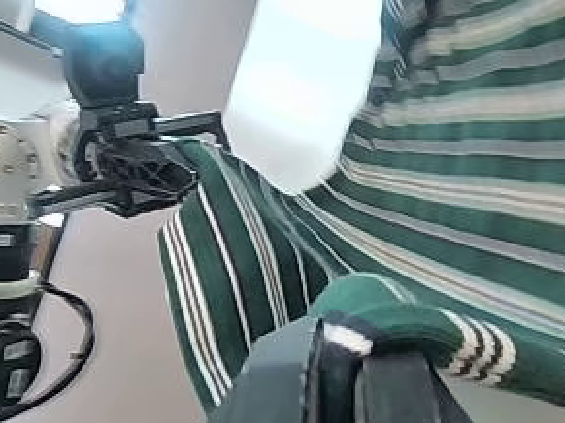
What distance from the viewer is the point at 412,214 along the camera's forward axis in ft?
1.00

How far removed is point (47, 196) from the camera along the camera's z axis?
15.76 inches

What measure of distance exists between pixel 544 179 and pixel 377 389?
0.17m

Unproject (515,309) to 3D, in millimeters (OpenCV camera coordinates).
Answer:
(85, 35, 207)

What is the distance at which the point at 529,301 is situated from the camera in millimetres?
204

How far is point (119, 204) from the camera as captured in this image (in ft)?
1.24

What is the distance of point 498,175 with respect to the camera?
0.791 feet

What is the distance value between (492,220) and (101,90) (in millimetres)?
244

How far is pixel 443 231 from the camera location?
27.2 cm

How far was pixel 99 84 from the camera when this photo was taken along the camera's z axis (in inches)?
14.65

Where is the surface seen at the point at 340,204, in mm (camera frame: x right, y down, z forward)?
(37, -4, 375)

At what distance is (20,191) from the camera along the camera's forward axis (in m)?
0.41

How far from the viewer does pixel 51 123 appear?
410 mm

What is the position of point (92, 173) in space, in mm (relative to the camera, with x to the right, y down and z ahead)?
(-116, -21, 381)
